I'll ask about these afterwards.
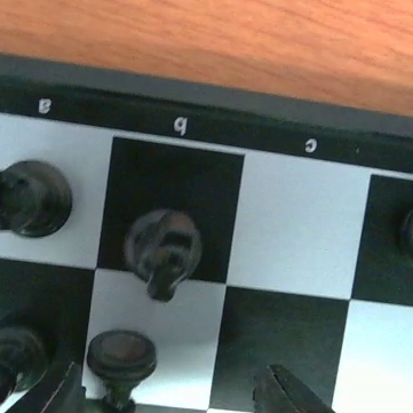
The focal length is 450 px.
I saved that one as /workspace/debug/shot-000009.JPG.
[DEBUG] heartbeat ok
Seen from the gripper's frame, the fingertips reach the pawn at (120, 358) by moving 11 mm to the left, 4 mm up and 7 mm forward.
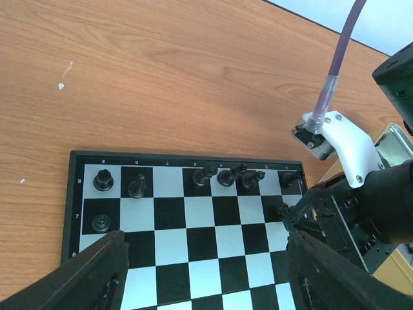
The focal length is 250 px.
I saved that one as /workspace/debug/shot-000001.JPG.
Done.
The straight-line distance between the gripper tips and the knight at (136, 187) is 147 mm.
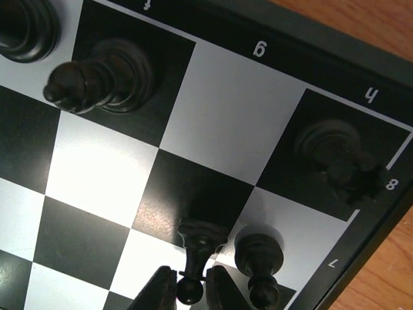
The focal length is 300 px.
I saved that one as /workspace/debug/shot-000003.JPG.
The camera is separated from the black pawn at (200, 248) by 90 mm.
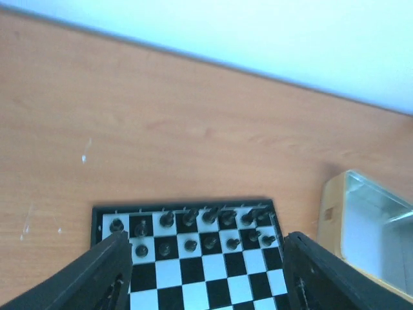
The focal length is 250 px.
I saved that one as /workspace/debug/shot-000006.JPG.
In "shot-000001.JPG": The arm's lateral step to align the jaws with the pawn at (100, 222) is 93 mm to the left.
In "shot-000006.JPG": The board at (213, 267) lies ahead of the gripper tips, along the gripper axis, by 174 mm.
